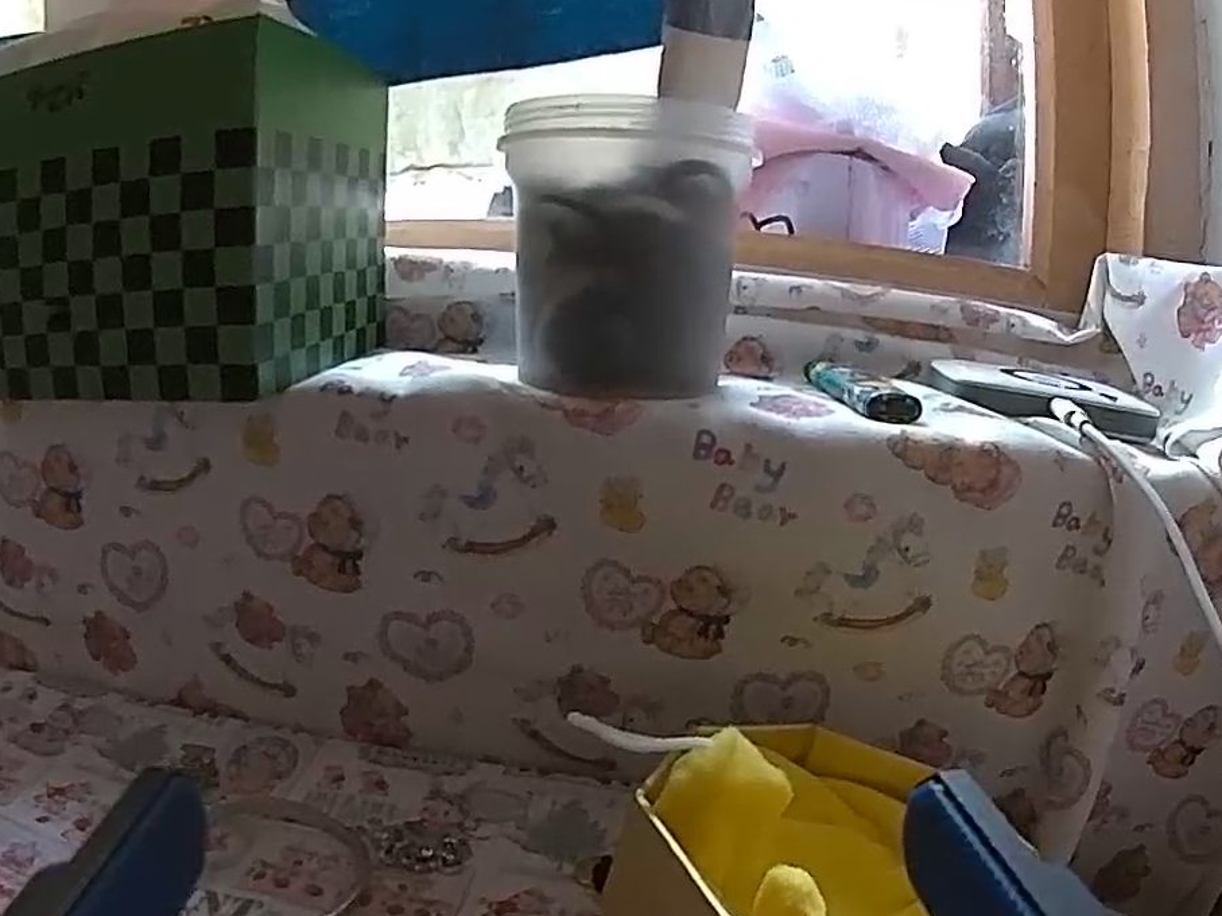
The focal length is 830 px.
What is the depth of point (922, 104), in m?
0.396
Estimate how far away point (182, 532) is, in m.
0.302
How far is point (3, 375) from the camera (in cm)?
26.7
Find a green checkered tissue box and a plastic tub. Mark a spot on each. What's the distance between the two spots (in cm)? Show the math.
Green checkered tissue box: at (162, 213), depth: about 23.7 cm
Plastic tub: at (627, 189), depth: about 25.5 cm
Offset across the image: about 15.4 cm
Depth offset = 25.5 - 23.7 = 1.8 cm
Straight-line distance = sqrt(offset across the image^2 + depth offset^2) = sqrt(15.4^2 + 1.8^2) = 15.5 cm
